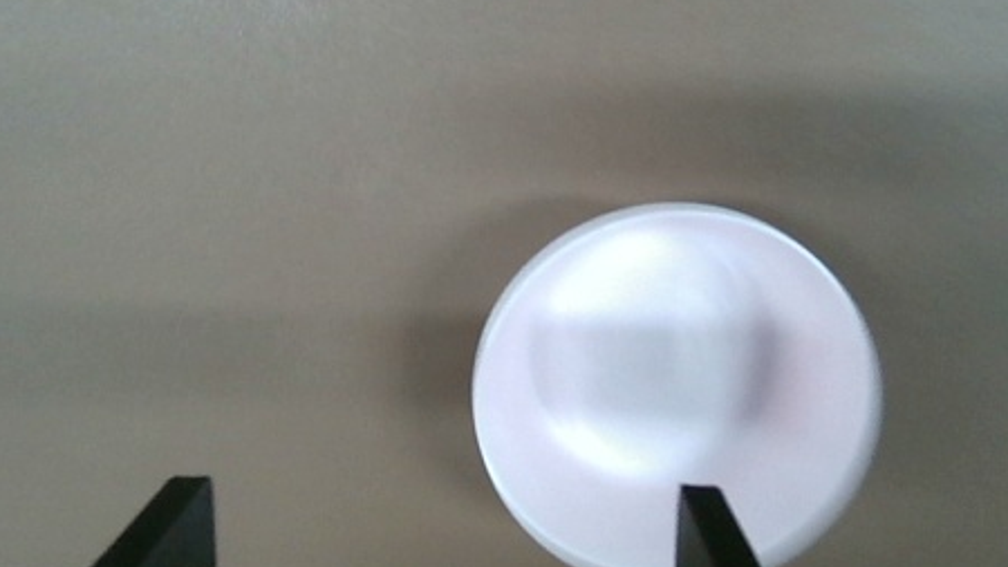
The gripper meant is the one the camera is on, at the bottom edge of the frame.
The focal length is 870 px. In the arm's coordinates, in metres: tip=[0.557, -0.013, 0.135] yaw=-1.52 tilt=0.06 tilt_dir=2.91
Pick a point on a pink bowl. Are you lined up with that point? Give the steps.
Pink bowl: at (677, 388)
Where the gripper would land: (475, 341)
Offset right in the picture ≈ 0.067 m
Offset up in the picture ≈ -0.016 m
Picture right, in the arm's axes = (cos(yaw), sin(yaw)) = (cos(-1.52), sin(-1.52)) = (0.051, -0.999)
Picture up, in the arm's axes = (-sin(yaw), cos(yaw)) = (0.999, 0.051)
Move = offset right * picture right + offset up * picture up = 0.067 * (0.051, -0.999) + (-0.016) * (0.999, 0.051) = (-0.013, -0.068) m
New position = tip + move = (0.557, -0.013) + (-0.013, -0.068) = (0.544, -0.081) m
Length of the move = sqrt((-0.013)^2 + (-0.068)^2) = 0.069 m
Lined up (within 0.02 m)? 0.069 >= 0.02, so no
